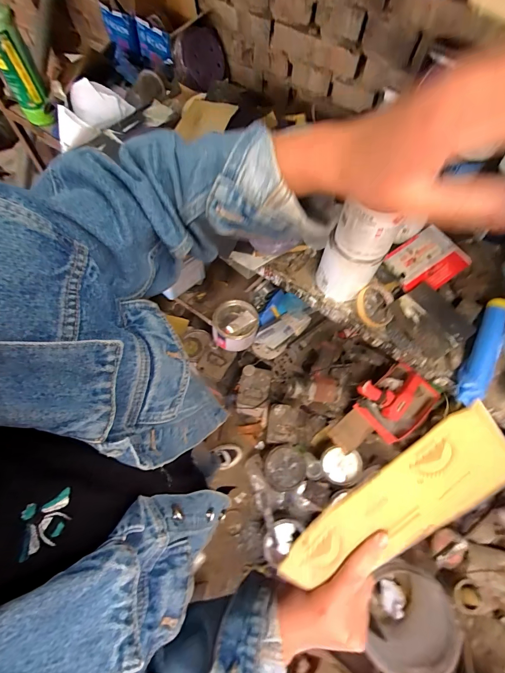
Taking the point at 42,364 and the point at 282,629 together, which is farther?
the point at 282,629

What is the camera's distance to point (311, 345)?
42.27 inches

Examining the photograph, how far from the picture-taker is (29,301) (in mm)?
222

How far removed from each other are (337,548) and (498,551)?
1.335 m

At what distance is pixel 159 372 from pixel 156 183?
19.0cm

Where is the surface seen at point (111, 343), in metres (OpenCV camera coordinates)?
(-0.108, 0.005, 0.245)

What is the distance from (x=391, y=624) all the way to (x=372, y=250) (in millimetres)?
1355

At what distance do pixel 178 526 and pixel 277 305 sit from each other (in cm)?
91.8

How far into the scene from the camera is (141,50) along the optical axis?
943 mm

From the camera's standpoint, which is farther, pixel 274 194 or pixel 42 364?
pixel 274 194

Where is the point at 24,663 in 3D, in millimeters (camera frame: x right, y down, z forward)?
(-121, 173, 169)

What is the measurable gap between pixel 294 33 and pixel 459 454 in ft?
3.293

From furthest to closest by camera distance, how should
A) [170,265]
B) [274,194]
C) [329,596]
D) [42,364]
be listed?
[170,265] → [329,596] → [274,194] → [42,364]

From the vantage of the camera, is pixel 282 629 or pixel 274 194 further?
pixel 282 629

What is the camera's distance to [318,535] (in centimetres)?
29.7

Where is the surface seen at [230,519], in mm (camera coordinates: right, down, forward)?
(-93, 771, 1345)

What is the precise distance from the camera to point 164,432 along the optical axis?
0.339 metres

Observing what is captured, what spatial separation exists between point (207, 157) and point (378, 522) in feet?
1.225

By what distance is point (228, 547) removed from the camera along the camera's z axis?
130.3 cm

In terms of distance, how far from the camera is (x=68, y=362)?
223mm

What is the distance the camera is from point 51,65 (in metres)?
1.289

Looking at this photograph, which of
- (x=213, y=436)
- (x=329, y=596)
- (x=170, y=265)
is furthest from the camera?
(x=213, y=436)

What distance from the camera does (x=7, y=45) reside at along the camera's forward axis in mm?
700
